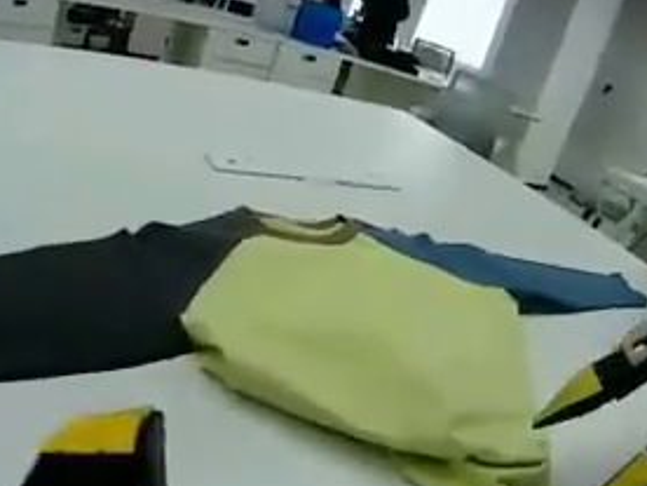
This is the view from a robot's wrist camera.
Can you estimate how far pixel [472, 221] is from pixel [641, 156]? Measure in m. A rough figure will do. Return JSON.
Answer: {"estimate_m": 4.6}
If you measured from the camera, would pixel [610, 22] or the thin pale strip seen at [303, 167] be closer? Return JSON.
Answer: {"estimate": "thin pale strip seen at [303, 167]"}
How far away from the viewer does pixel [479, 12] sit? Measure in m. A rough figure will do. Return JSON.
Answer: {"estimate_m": 4.9}
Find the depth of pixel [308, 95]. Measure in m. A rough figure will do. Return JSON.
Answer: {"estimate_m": 1.2}
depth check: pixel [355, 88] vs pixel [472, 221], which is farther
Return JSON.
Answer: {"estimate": "pixel [355, 88]"}
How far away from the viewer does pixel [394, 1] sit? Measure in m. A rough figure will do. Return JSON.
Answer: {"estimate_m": 4.4}
